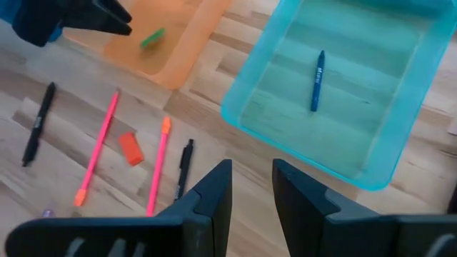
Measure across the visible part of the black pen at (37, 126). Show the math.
Real size ≈ 14.3 cm
Edges: (25, 165), (53, 83)
Size in pixels = sqrt((53 - 25)^2 + (165 - 83)^2) = 87 px
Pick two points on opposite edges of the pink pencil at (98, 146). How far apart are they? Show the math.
Real size ≈ 18.1 cm
Edges: (76, 206), (119, 92)
Size in pixels = sqrt((119 - 76)^2 + (206 - 92)^2) = 122 px
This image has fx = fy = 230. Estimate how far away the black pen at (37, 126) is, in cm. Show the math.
Distance = focal length * real size / size in pixels = 230 * 14.3 / 87 = 37.8 cm
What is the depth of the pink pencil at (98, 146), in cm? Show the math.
Distance = focal length * real size / size in pixels = 230 * 18.1 / 122 = 34.1 cm
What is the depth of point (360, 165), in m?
0.286
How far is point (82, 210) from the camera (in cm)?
33.5
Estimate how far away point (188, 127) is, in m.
0.338
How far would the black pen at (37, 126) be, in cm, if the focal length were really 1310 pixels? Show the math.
Distance = focal length * real size / size in pixels = 1310 * 14.3 / 87 = 215.3 cm
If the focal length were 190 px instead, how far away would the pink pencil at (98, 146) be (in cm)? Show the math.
Distance = focal length * real size / size in pixels = 190 * 18.1 / 122 = 28.2 cm
